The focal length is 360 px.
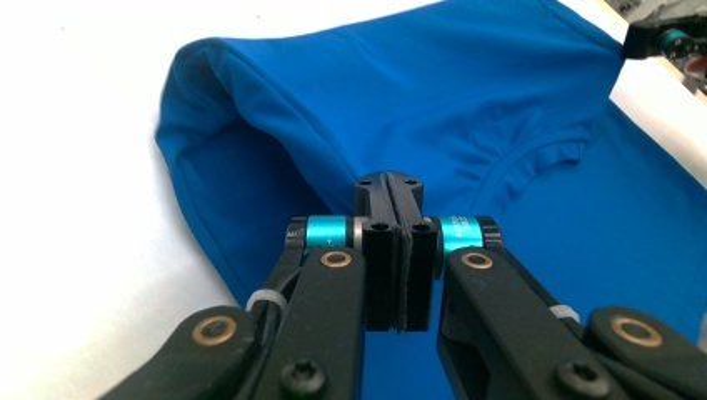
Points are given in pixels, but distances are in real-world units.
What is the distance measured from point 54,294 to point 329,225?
0.100m

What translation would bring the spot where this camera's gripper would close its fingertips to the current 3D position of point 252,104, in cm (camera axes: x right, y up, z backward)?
(-4.4, 3.4, -0.9)

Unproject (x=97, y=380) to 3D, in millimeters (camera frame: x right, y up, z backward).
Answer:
(-80, -57, -113)

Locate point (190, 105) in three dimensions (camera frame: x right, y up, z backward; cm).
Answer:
(-6.8, 4.0, -15.1)

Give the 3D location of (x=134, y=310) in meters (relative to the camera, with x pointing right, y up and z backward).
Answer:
(-0.076, -0.038, -0.124)

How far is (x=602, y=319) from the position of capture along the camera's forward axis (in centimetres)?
5.9

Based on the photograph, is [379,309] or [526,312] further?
[379,309]

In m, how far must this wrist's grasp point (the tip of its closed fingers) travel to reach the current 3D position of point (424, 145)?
0.097

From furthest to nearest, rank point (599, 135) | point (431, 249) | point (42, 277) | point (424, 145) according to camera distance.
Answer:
1. point (599, 135)
2. point (424, 145)
3. point (42, 277)
4. point (431, 249)

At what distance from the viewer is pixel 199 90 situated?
147 millimetres

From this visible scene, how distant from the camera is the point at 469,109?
0.223 meters

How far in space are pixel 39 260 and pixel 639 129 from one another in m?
0.413

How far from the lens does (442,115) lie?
212 mm

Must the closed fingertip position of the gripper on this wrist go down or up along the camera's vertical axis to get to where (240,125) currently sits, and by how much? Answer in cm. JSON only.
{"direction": "up", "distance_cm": 3.6}

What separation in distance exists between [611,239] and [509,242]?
0.087 metres

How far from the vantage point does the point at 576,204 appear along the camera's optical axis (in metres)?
0.239

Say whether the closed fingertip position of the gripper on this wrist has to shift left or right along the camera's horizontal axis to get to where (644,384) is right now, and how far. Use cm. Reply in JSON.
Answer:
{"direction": "right", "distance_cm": 3.1}

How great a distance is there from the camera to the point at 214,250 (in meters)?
0.137

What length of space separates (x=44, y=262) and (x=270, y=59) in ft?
0.417

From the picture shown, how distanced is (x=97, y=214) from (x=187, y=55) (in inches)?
2.73

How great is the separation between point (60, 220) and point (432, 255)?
0.131 metres

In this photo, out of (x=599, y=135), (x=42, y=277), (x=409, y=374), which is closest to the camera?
(x=42, y=277)

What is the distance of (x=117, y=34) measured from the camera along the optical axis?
173 mm

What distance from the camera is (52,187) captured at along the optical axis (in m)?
0.133

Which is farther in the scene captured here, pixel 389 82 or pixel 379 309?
pixel 389 82

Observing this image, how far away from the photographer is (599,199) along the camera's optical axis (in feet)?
0.821
